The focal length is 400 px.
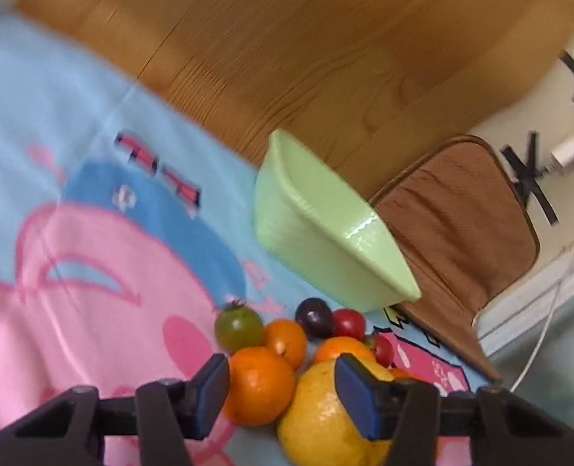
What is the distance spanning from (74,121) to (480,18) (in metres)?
0.432

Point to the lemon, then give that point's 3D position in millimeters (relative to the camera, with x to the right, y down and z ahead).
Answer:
[325, 421], at (17, 82, 158)

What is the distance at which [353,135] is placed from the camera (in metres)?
0.493

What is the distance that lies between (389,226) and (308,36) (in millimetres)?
288

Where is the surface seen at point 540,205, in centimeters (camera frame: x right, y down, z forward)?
(45.0, -5.9, 59.8)

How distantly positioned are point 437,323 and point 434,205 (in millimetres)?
171

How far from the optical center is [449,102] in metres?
0.456

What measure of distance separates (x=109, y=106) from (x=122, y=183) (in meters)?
0.098

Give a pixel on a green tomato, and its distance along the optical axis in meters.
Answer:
(236, 325), 0.195 meters

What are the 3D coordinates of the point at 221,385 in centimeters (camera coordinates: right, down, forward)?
(-2.2, 5.0, 12.3)

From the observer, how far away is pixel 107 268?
7.08 inches

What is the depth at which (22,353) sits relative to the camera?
118mm

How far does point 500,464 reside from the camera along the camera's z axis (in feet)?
0.185

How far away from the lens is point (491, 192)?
0.546 m

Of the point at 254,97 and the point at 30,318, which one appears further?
the point at 254,97

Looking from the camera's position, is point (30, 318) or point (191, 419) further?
point (30, 318)

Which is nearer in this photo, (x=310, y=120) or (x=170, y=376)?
(x=170, y=376)

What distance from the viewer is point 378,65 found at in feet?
1.395

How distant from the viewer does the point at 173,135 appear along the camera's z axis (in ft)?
1.107
